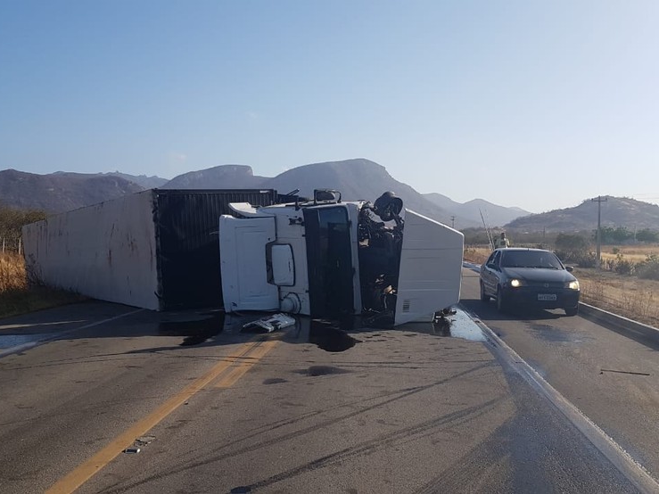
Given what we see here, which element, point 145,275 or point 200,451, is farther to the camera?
point 145,275

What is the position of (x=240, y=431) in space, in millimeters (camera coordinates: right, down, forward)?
(-820, 1696, 6355)

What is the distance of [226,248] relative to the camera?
573 inches

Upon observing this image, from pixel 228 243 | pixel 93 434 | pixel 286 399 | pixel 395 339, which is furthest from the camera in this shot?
pixel 228 243

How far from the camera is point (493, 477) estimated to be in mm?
5190

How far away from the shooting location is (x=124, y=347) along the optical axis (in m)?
11.2

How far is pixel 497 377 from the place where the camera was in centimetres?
890

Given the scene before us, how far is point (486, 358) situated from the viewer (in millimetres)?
10273

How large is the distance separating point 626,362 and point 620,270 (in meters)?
31.5

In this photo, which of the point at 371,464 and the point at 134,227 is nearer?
the point at 371,464

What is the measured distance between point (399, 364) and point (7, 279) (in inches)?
647

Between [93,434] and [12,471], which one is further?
[93,434]

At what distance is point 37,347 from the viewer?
11390mm

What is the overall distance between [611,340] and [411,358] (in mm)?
4670

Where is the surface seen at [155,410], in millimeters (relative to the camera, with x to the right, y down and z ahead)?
(-1767, 1664, 7032)

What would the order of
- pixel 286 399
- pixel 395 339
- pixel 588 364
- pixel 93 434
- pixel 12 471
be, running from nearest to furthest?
pixel 12 471 → pixel 93 434 → pixel 286 399 → pixel 588 364 → pixel 395 339

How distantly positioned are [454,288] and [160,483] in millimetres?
9128

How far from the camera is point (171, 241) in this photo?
15981 mm

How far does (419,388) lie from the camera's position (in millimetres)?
8256

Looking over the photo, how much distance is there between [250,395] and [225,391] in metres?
0.34

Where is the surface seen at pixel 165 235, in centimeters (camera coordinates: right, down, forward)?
(-376, -26, 1587)

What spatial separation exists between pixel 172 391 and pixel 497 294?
37.7ft

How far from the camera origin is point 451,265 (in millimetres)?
13203
